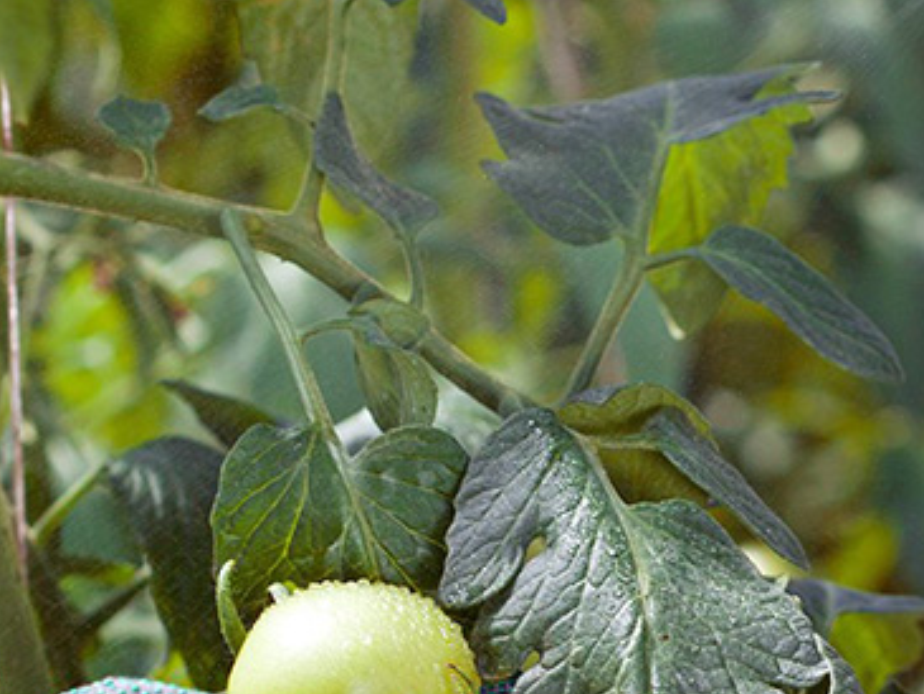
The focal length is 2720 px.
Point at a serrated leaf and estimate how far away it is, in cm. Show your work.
Pixel: (616, 148)
Endpoints: (502, 188), (824, 94)
Span in pixels = √((824 − 502)² + (188 − 94)²) = 335 px
Actual span ≈ 8.2 cm
Distance = focal length × actual span / span in pixels = 2720 × 8.2 / 335 = 66.6 cm
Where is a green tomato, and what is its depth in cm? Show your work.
Pixel: (360, 664)
Endpoints: (246, 642), (477, 687)
Span in pixels = √((477 − 246)² + (687 − 642)²) = 235 px
Actual span ≈ 4.8 cm
Distance = focal length × actual span / span in pixels = 2720 × 4.8 / 235 = 55.6 cm
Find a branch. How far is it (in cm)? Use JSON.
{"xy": [208, 224], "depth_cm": 63.8}
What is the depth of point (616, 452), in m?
0.615
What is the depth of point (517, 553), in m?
0.573
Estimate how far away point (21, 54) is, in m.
0.691
